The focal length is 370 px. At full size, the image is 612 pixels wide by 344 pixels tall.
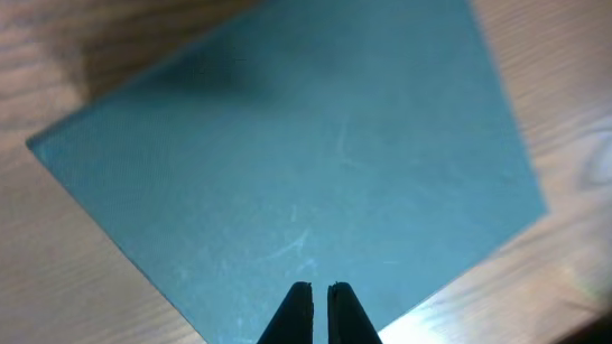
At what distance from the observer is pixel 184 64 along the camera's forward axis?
0.156 metres

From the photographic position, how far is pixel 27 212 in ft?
0.765

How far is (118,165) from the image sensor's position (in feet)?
0.524

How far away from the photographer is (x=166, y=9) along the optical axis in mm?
221

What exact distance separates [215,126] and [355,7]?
8.3 centimetres

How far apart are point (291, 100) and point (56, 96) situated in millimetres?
152

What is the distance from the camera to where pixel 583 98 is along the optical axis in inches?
11.58

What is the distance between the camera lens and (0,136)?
221mm

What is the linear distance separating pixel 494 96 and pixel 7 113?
0.908ft

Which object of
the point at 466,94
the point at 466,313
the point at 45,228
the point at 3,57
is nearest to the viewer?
the point at 466,94

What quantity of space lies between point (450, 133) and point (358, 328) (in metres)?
0.147

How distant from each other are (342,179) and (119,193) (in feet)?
0.334

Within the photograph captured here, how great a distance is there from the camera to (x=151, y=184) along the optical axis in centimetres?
16.4

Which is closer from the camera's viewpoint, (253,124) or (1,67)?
(253,124)

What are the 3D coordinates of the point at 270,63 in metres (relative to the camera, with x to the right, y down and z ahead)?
(-0.015, -0.048, 0.163)

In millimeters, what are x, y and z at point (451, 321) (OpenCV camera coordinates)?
(132, 135, 321)

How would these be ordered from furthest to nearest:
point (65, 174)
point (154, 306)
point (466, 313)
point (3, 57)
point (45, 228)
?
point (466, 313), point (154, 306), point (45, 228), point (3, 57), point (65, 174)

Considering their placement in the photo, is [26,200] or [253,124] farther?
[26,200]

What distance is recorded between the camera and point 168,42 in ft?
0.739

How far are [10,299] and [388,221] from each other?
24.7cm

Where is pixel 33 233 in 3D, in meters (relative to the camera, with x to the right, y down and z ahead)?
(-0.172, 0.039, 0.236)

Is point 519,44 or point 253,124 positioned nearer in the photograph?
point 253,124

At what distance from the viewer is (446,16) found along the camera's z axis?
0.173 m
